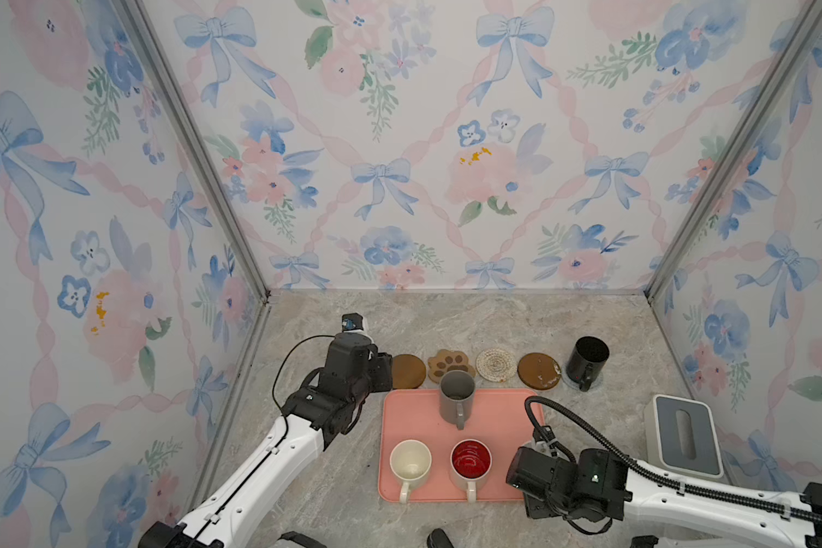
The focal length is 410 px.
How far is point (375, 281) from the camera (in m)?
1.238
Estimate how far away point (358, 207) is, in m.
1.048
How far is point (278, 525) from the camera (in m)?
0.820
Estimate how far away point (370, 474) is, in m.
0.884
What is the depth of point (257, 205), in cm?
103.3
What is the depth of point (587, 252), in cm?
115.7
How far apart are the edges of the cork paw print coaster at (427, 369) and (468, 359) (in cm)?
10.8
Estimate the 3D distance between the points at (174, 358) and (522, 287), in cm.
94.4
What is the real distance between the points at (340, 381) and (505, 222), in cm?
68.9
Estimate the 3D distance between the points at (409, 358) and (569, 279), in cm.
55.4
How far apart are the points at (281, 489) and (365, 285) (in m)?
0.825
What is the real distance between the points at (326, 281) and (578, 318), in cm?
75.2
